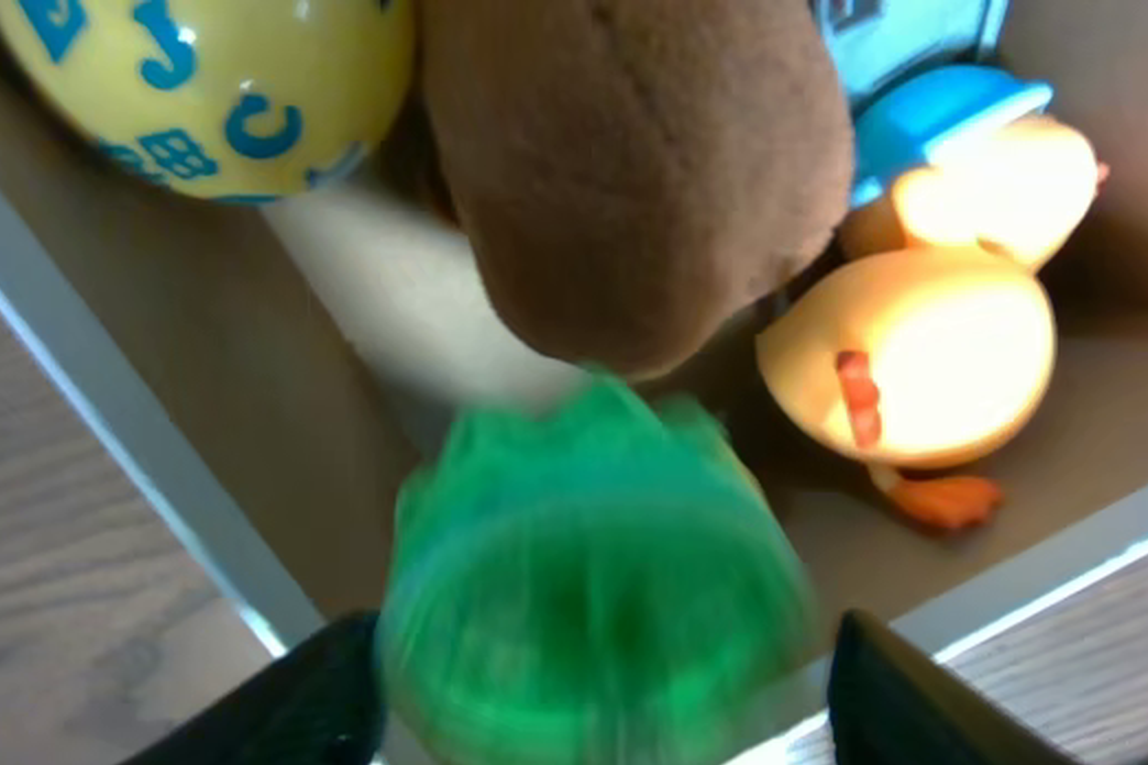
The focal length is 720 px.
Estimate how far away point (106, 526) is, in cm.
20.2
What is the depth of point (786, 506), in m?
0.170
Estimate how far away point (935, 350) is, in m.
0.140
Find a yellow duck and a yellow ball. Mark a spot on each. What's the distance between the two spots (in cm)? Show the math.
Yellow duck: pixel (907, 355), depth ≈ 14.0 cm
Yellow ball: pixel (236, 95), depth ≈ 10.5 cm
Difference across the image ≈ 12.0 cm
Depth difference = 14.0 - 10.5 = 3.5 cm
Total distance = √(difference across the image² + depth difference²) = √(12.0² + 3.5²) = 12.5 cm
